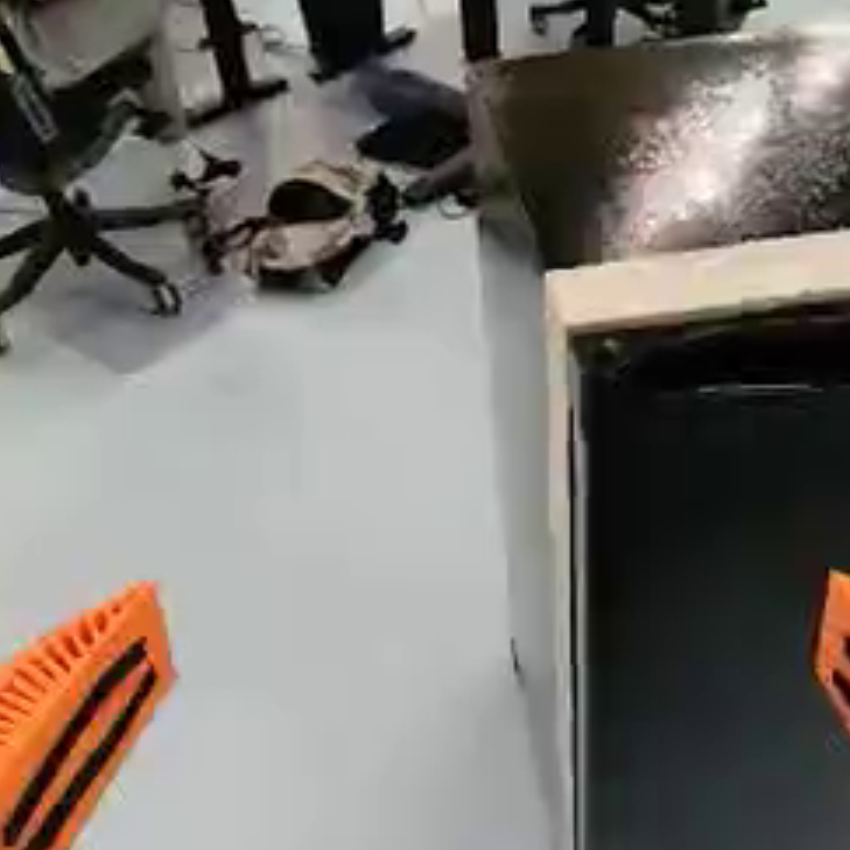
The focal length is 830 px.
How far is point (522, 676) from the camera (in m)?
1.056
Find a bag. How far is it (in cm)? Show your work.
Location: (334, 211)
Endpoints: (325, 162), (325, 288)
Size in pixels = 288 − 162 = 126 px
Real size ≈ 30.7 cm
Depth = focal length × real size ÷ size in pixels = 830 × 30.7 ÷ 126 = 202.2 cm
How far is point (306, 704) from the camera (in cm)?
111.5
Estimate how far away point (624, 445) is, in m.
0.378
